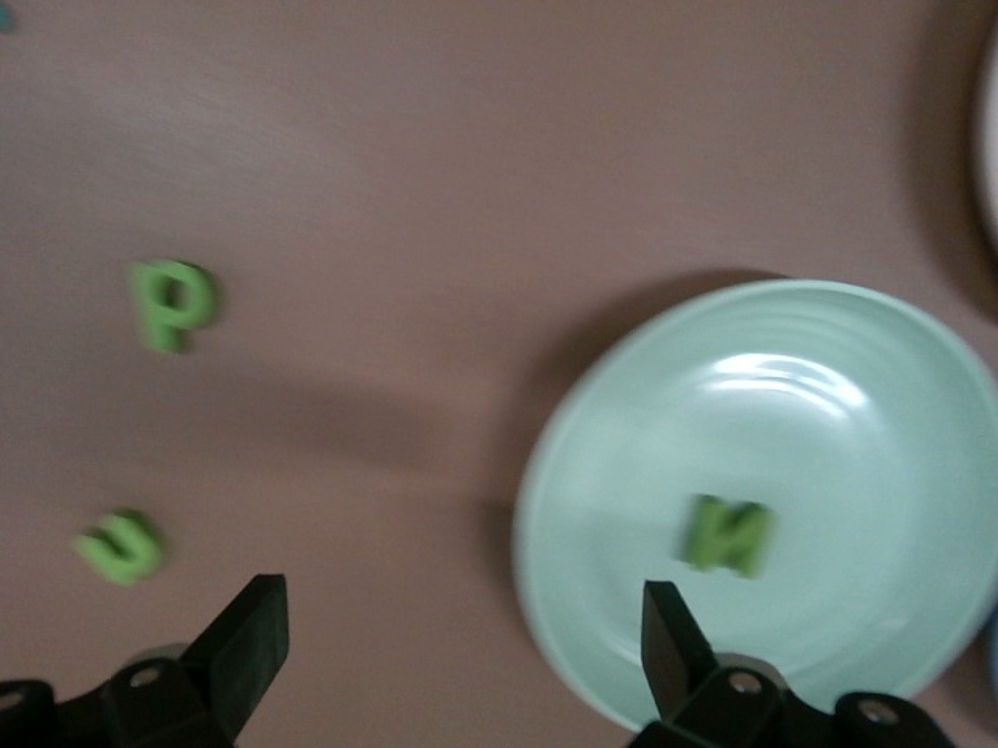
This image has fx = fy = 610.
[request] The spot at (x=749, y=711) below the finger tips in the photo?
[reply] Yes.
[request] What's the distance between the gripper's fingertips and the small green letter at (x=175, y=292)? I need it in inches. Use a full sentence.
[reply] The straight-line distance between the gripper tips and the small green letter at (x=175, y=292) is 6.2 inches.
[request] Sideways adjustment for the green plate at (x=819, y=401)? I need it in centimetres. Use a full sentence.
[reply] The TCP must translate sideways to align with the green plate at (x=819, y=401), by 13.9 centimetres to the right.
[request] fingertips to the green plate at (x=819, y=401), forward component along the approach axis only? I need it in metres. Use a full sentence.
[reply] The forward offset of the green plate at (x=819, y=401) from the gripper's fingertips along the gripper's axis is 0.085 metres.
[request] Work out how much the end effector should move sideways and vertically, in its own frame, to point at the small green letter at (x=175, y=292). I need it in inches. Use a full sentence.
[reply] To center the small green letter at (x=175, y=292) on the tool axis, the gripper moves 4.4 inches to the left and 3.5 inches up.
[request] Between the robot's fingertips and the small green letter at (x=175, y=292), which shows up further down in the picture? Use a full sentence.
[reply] The robot's fingertips are further down in the picture.
